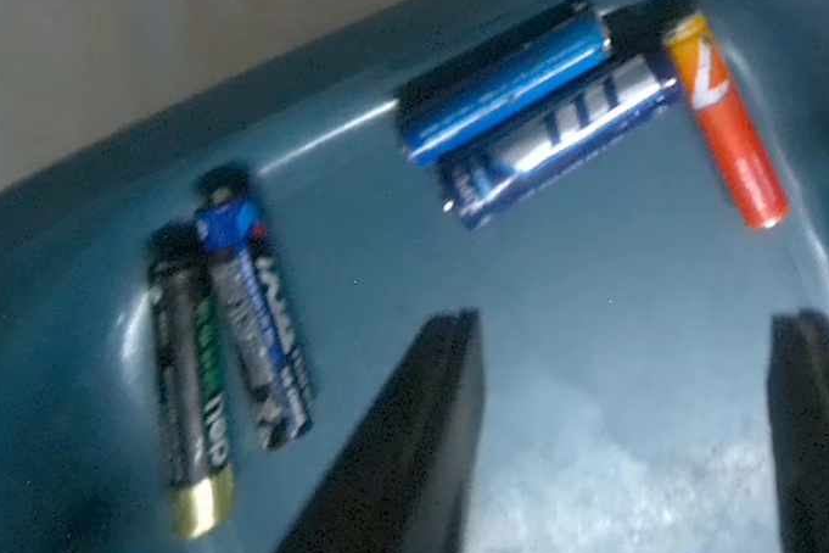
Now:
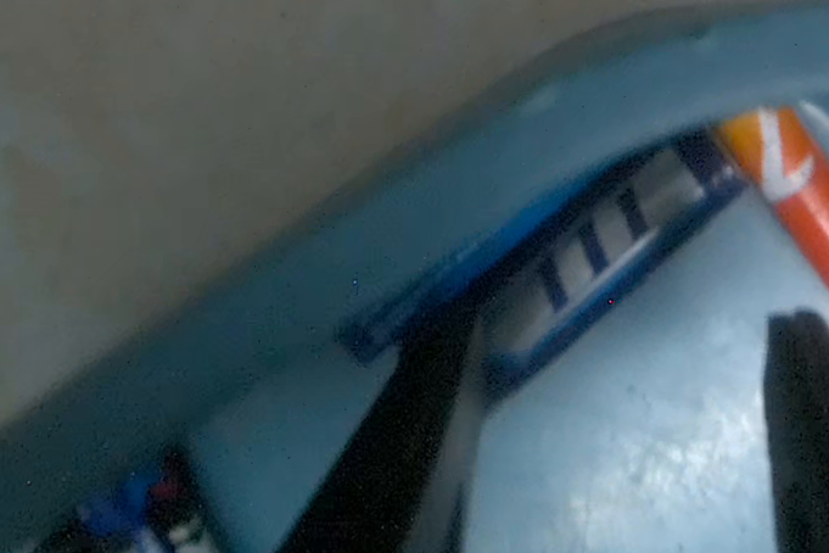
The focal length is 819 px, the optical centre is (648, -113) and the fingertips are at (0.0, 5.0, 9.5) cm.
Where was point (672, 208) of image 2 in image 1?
[636, 97]
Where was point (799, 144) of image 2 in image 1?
[719, 72]
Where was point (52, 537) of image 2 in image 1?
[177, 249]
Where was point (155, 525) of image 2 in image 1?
[250, 250]
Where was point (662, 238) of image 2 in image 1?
[626, 117]
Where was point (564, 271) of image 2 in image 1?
[561, 121]
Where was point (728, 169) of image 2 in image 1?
[673, 79]
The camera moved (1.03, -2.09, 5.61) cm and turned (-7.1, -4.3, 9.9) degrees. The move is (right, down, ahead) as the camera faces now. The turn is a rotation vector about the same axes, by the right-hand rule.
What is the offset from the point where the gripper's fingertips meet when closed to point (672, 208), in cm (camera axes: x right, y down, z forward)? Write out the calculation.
Same point in image 1: (636, 97)
Lens distortion: small
Without the rotation = (636, 97) rotated by (7.1, 4.3, -9.9) degrees = (724, -14)
Parallax in y = -14 - 208 = -222 px
Pixels from centre = -14 - (-113) = 99 px
Depth = (focal length * move down - pixels from centre * move ahead) / parallax = (819 * (-2.09) - 99 * 5.61) / (-222) = (-1711.71 - 555.39) / (-222) = -2267.1 / (-222) = 10.2 cm
Right of the camera ~ 0.3 cm
Down from the camera ~ 3.7 cm
Offset = (right, down, depth) - fingertips = (0.3, 3.7, 10.2) - (0.0, 5.0, 9.5) = (0.3, -1.3, 0.7) cm
Between the fingers? maybe
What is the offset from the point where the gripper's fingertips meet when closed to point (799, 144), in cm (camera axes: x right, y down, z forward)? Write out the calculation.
Same point in image 1: (719, 72)
Lens distortion: small
Without the rotation = (719, 72) rotated by (7.1, 4.3, -9.9) degrees = (801, -50)
Parallax in y = -50 - 144 = -194 px
Pixels from centre = -50 - (-113) = 63 px
Depth = (focal length * move down - pixels from centre * move ahead) / parallax = (819 * (-2.09) - 63 * 5.61) / (-194) = (-1711.71 - 353.43) / (-194) = -2065.14 / (-194) = 10.6 cm
Right of the camera ~ 2.0 cm
Down from the camera ~ 3.1 cm
Offset = (right, down, depth) - fingertips = (2.0, 3.1, 10.6) - (0.0, 5.0, 9.5) = (2.0, -1.9, 1.1) cm
Between the fingers? no
